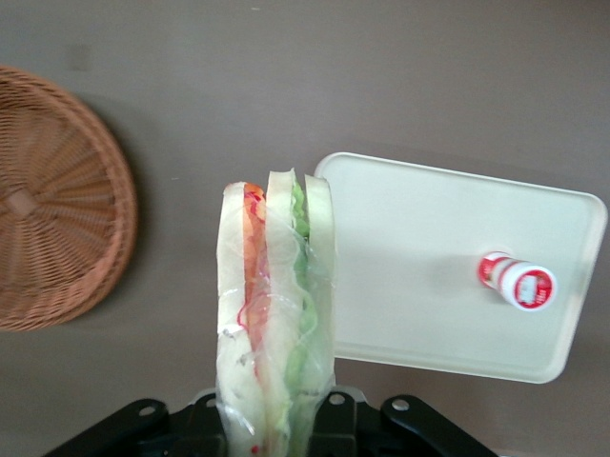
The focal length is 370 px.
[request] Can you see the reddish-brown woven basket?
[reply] yes
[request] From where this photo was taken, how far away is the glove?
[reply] no glove in view
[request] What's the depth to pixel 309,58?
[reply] about 44.0 cm
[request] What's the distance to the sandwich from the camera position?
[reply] about 11.3 cm
